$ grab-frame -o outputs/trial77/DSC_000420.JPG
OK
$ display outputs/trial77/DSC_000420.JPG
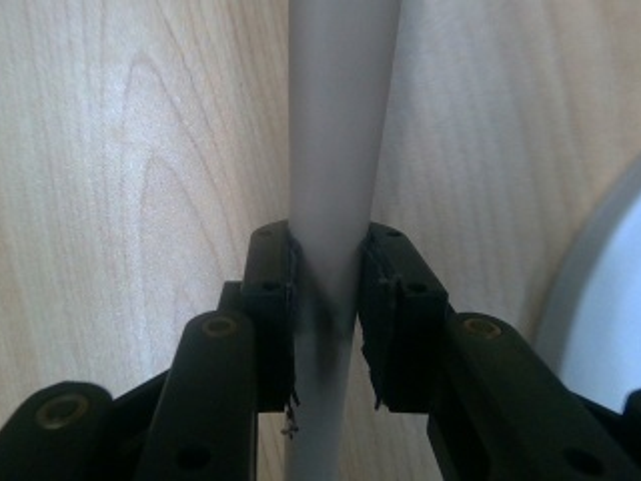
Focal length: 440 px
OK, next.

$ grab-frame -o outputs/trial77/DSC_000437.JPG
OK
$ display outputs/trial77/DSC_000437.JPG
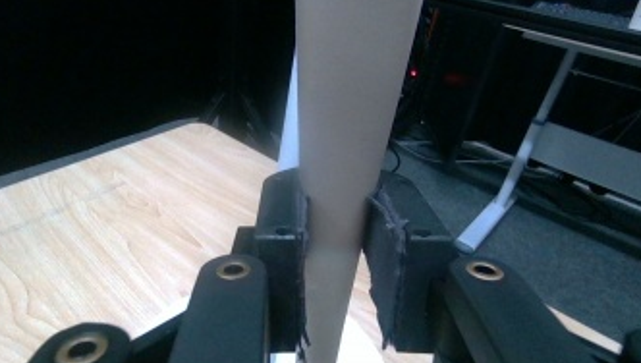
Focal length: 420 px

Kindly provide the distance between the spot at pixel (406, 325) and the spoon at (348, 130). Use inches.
1.5
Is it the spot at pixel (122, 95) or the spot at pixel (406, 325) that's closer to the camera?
spot at pixel (406, 325)
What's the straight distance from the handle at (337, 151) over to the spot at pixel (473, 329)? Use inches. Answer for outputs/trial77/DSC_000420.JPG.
1.5
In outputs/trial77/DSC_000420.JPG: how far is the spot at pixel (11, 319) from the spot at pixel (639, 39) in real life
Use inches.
7.9
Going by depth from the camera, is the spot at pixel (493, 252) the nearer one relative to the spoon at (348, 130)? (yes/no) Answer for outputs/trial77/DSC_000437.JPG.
No
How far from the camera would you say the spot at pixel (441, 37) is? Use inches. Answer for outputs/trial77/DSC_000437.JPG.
81.1
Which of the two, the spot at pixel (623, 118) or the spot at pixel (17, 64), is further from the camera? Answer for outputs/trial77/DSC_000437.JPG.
spot at pixel (623, 118)
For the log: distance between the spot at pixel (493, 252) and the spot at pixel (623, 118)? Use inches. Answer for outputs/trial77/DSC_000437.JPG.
27.6
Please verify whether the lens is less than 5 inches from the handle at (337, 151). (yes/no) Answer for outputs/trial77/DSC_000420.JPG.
Yes
